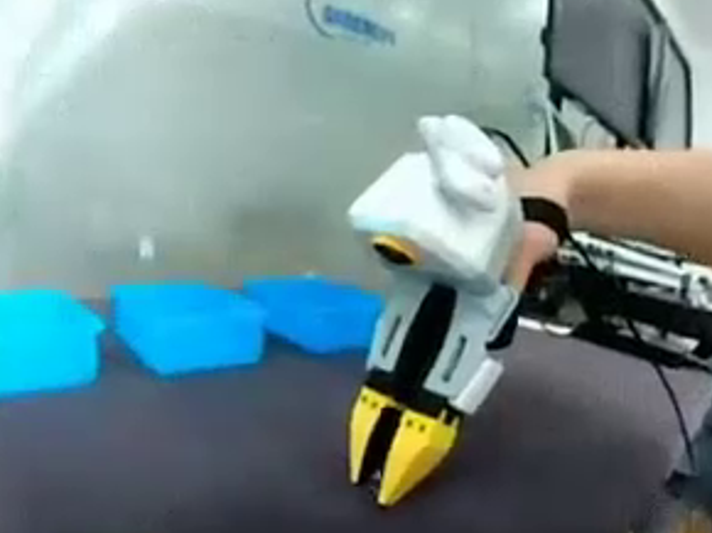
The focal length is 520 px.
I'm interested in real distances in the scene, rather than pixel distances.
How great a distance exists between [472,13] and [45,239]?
1.124 m

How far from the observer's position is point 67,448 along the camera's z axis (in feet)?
0.893

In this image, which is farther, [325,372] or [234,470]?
[325,372]

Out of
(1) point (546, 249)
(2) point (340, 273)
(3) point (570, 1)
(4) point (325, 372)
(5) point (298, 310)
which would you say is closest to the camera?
(1) point (546, 249)

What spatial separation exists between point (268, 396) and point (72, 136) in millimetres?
500

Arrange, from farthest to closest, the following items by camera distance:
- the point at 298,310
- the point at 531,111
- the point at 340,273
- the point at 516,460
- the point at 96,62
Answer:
1. the point at 531,111
2. the point at 340,273
3. the point at 96,62
4. the point at 298,310
5. the point at 516,460

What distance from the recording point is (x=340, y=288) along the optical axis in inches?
26.30

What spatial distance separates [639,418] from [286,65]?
0.772m

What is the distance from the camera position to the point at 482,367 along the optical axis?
0.260 metres

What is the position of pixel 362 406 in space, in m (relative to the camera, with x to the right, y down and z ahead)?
(0.004, 0.083, 0.303)

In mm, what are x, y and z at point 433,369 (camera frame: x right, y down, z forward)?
(42, 55, 276)

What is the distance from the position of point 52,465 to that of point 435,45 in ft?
3.778

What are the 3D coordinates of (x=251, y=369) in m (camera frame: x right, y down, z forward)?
(-0.097, 0.095, 0.471)

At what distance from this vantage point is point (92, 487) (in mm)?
237

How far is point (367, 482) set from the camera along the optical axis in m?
0.291

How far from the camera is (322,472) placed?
297 mm

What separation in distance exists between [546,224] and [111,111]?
63.6 centimetres

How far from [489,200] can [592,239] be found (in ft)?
2.333

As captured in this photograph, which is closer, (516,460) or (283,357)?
(516,460)

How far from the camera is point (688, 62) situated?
111.95 inches

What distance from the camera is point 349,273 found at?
1.071 metres

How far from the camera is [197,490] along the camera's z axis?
257mm

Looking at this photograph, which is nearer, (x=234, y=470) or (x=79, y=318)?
(x=234, y=470)
